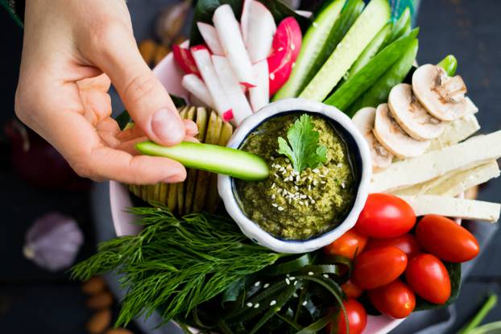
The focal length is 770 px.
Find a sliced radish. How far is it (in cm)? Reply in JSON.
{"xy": [233, 44], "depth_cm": 48.0}
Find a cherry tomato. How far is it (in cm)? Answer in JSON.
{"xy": [446, 239], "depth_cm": 46.1}
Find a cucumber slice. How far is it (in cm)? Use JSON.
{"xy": [211, 159], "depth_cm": 39.1}
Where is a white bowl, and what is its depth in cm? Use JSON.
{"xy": [361, 190], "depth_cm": 42.1}
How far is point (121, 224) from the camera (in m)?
0.472
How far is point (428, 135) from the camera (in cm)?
46.6
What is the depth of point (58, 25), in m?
0.419
